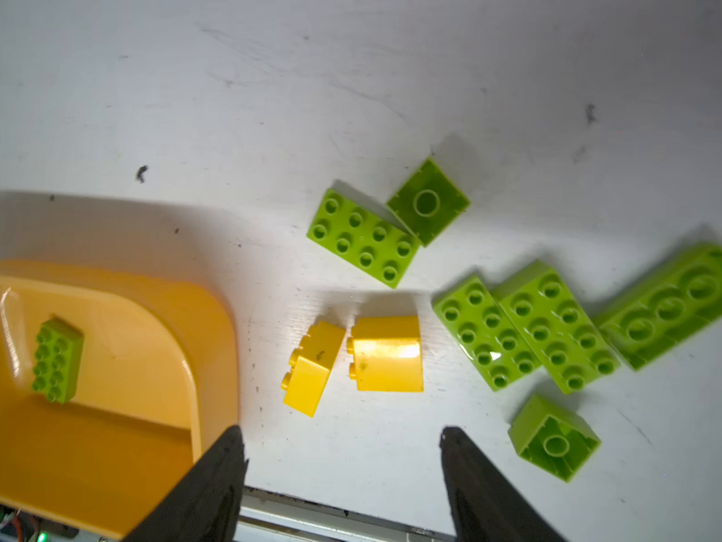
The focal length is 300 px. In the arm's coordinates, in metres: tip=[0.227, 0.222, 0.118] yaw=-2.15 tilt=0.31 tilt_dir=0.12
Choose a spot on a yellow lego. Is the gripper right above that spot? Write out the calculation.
Yellow lego: at (383, 343)
Where the gripper would land: (367, 321)
Error right in the picture: about 0.012 m
Error up in the picture: about -0.007 m
Picture right, in the arm's axes = (cos(yaw), sin(yaw)) = (cos(-2.15), sin(-2.15)) = (-0.547, -0.837)
Picture up, in the arm's axes = (-sin(yaw), cos(yaw)) = (0.837, -0.547)
Move = error right * picture right + error up * picture up = 0.012 * (-0.547, -0.837) + (-0.007) * (0.837, -0.547) = (-0.012, -0.006) m
New position = tip + move = (0.227, 0.222) + (-0.012, -0.006) = (0.215, 0.216) m
Distance to move = sqrt((-0.012)^2 + (-0.006)^2) = 0.013 m
Lined up (within 0.02 m)? 0.013 < 0.02, so yes
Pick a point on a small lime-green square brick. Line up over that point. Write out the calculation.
Small lime-green square brick: at (58, 337)
Where the gripper would land: (367, 321)
Error right in the picture: about -0.249 m
Error up in the picture: about -0.036 m
Picture right, in the arm's axes = (cos(yaw), sin(yaw)) = (cos(-2.15), sin(-2.15)) = (-0.547, -0.837)
Picture up, in the arm's axes = (-sin(yaw), cos(yaw)) = (0.837, -0.547)
Move = error right * picture right + error up * picture up = -0.249 * (-0.547, -0.837) + (-0.036) * (0.837, -0.547) = (0.106, 0.228) m
New position = tip + move = (0.227, 0.222) + (0.106, 0.228) = (0.333, 0.450) m
Distance to move = sqrt(0.106^2 + 0.228^2) = 0.251 m
Already lined up (within 0.02 m)? 0.251 >= 0.02, so no
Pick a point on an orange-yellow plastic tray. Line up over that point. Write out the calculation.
Orange-yellow plastic tray: at (85, 461)
Where the gripper would land: (367, 321)
Error right in the picture: about -0.210 m
Error up in the picture: about -0.117 m
Picture right, in the arm's axes = (cos(yaw), sin(yaw)) = (cos(-2.15), sin(-2.15)) = (-0.547, -0.837)
Picture up, in the arm's axes = (-sin(yaw), cos(yaw)) = (0.837, -0.547)
Move = error right * picture right + error up * picture up = -0.210 * (-0.547, -0.837) + (-0.117) * (0.837, -0.547) = (0.017, 0.240) m
New position = tip + move = (0.227, 0.222) + (0.017, 0.240) = (0.244, 0.462) m
Distance to move = sqrt(0.017^2 + 0.240^2) = 0.241 m
Already lined up (within 0.02 m)? 0.241 >= 0.02, so no
